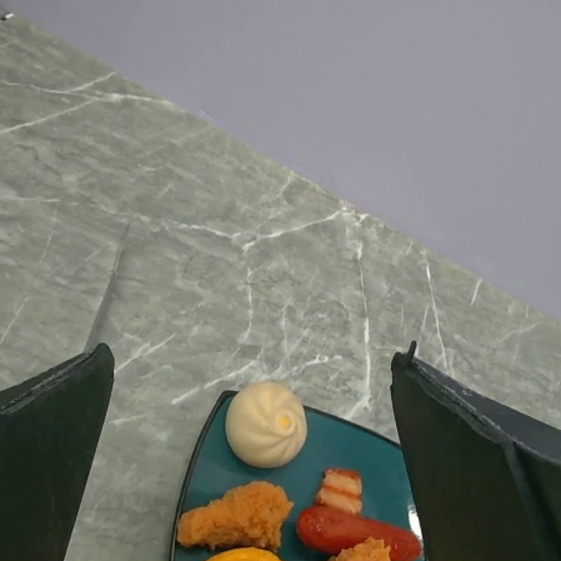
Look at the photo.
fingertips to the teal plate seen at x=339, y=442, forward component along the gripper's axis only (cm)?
7.6 cm.
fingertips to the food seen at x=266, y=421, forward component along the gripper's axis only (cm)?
6.3 cm.
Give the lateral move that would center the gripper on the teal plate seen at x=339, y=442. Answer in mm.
Right: 59 mm.
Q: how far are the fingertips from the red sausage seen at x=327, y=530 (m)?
0.204 m.
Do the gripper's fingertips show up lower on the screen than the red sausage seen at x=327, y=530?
No.
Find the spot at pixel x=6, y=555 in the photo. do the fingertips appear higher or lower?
Higher.
